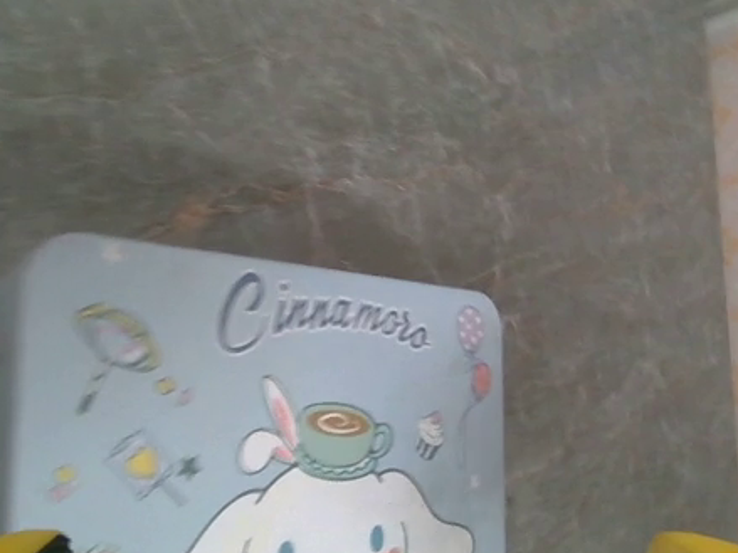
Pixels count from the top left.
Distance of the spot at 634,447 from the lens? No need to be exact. Its depth is about 48 cm.
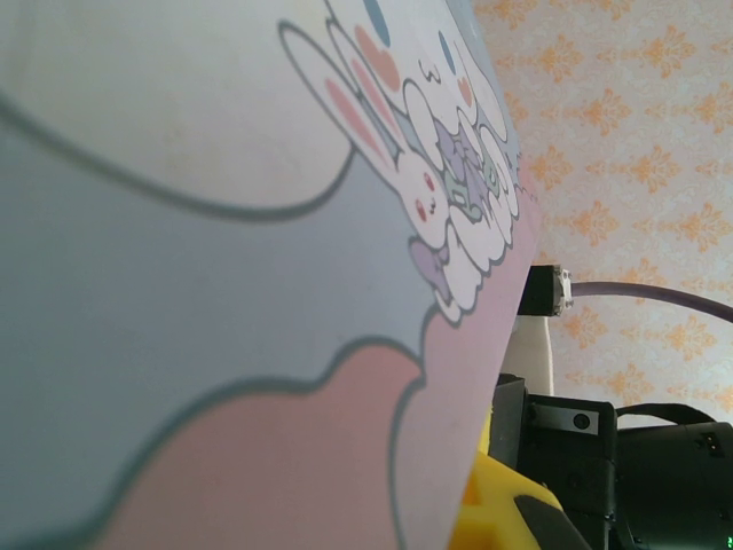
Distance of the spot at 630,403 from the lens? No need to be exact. Its depth is about 60 cm.
